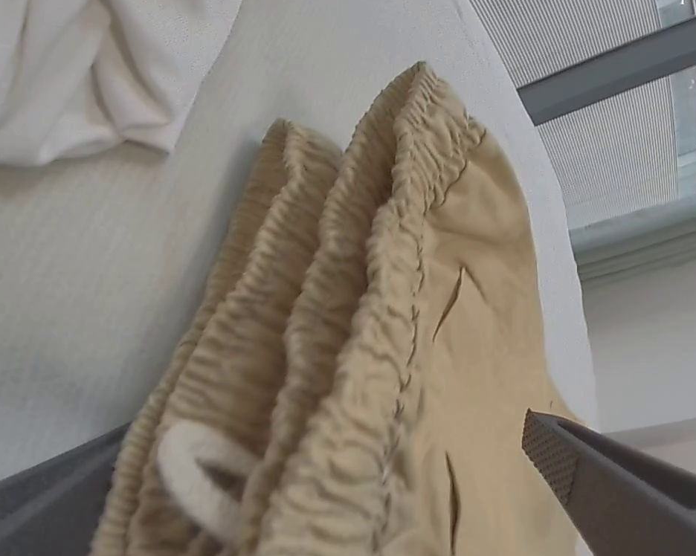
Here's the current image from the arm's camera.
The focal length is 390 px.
If I'm looking through this camera, how far away is the spot at 496,6 (millimetres)? approx. 999 millimeters
How much is the distance from the spot at 599,360 to the spot at 496,6 (millimetres)? approx. 1672 millimeters
How far does the camera sit from the spot at 599,360 (millimetres)? approx. 1731 millimeters
Hey, which is nearer the camera, the spot at 211,232 or the spot at 570,461? the spot at 570,461
What's the depth of the spot at 127,183 in this frame (millimetres)? approx. 82 millimeters
camera to the spot at 478,83 distance pls
Give it in millimetres. approx. 461 millimeters
Checking: how far is the spot at 549,447 from my camera right now (millimetres)? approx. 88 millimeters
